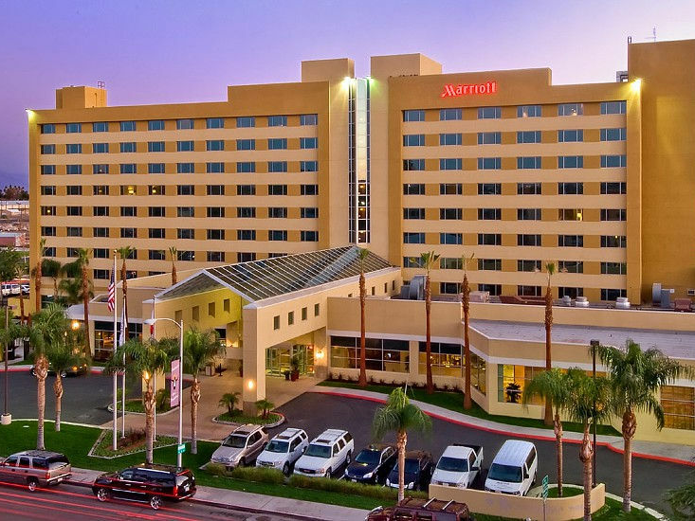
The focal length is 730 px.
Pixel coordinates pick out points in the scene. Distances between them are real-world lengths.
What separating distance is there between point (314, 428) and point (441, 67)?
4674 centimetres

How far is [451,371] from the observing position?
49.2 m

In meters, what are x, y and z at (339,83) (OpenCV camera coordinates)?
(-0.71, -17.08, 70.70)

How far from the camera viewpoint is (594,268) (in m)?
63.0

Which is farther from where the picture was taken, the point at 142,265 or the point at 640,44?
the point at 142,265

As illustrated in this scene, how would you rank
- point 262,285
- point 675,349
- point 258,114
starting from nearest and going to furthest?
point 675,349, point 262,285, point 258,114

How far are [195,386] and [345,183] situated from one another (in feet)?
126

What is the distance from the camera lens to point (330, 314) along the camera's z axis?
52731 mm

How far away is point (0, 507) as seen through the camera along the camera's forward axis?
29.6 m

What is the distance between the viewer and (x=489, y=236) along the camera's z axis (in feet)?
217

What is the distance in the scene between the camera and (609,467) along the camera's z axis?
32.9 m

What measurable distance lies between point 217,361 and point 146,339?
13847 millimetres

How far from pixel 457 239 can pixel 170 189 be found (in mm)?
31606

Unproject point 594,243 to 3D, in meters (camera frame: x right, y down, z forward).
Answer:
(21.54, -1.45, 62.82)

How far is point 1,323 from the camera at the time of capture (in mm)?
53405

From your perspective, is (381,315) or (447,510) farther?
(381,315)

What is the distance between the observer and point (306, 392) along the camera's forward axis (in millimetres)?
48396

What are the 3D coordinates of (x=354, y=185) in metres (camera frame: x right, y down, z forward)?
(0.66, -7.24, 70.19)

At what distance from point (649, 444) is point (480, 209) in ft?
109

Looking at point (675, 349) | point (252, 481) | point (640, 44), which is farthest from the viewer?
point (640, 44)

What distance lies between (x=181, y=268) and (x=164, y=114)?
640 inches

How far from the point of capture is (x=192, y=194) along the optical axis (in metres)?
77.7

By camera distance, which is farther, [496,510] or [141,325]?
[141,325]
